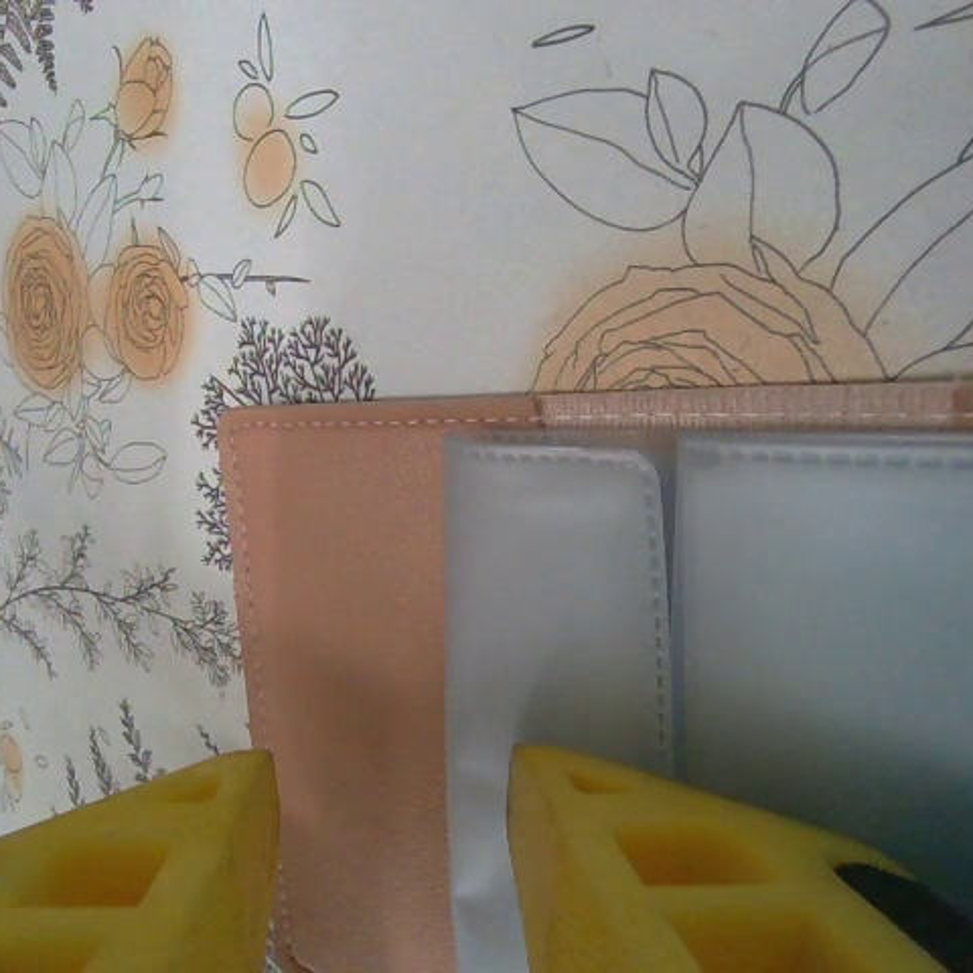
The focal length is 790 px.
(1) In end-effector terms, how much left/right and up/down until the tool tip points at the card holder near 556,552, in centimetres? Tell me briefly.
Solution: 1.9 centimeters right and 2.5 centimeters up.
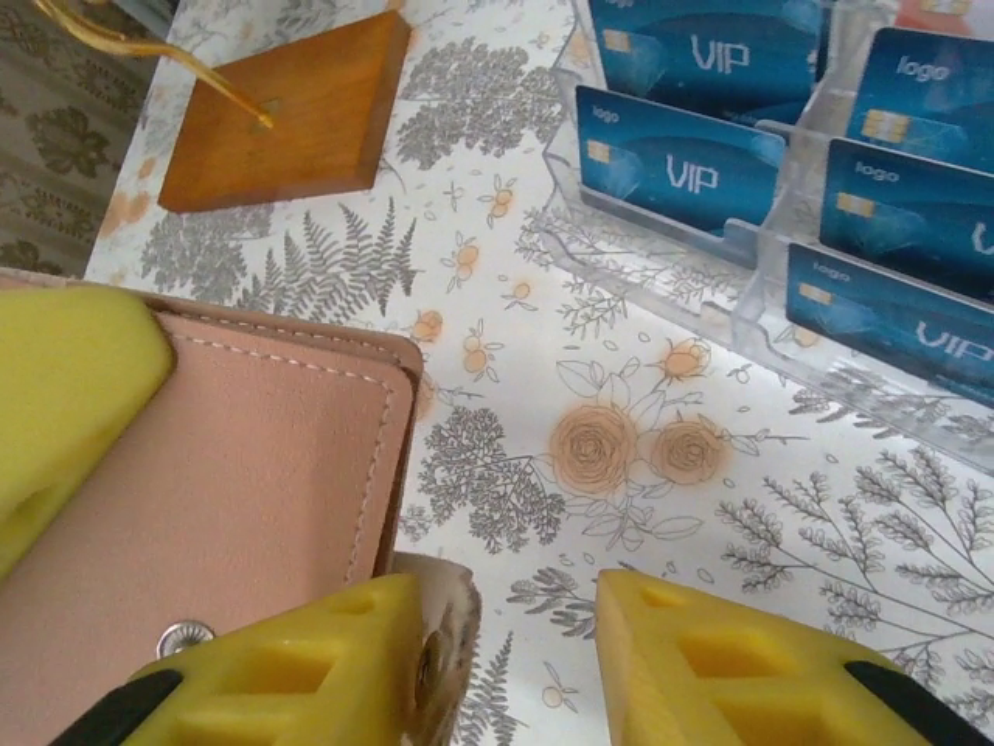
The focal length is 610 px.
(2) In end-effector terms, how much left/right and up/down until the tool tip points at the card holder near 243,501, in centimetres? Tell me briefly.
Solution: 4.1 centimeters left and 1.5 centimeters up.
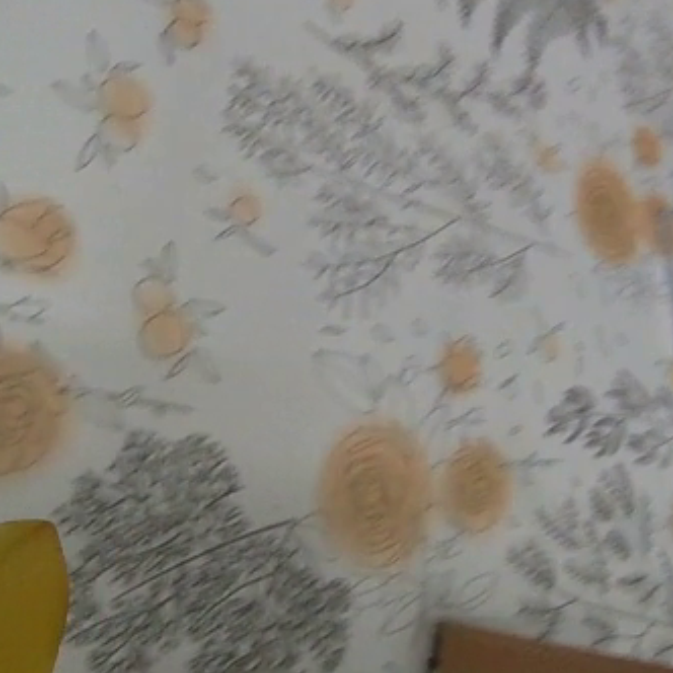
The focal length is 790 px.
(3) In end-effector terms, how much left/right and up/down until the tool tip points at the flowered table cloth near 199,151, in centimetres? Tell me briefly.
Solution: 4.5 centimeters left and 0.6 centimeters up.
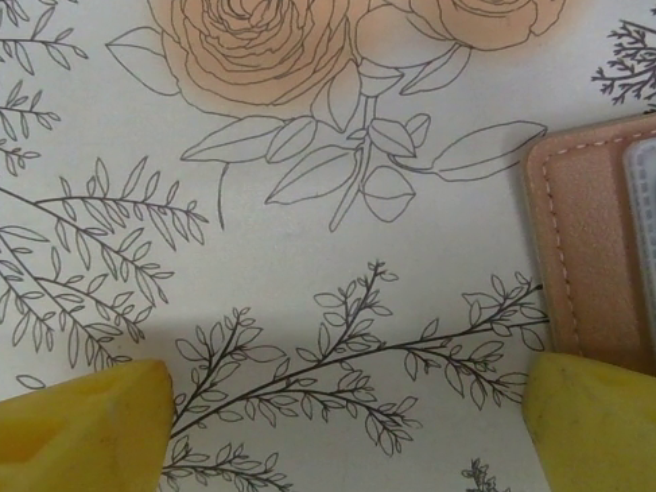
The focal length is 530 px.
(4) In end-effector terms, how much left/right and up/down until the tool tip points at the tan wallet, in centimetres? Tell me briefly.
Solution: 3.7 centimeters right and 3.7 centimeters up.
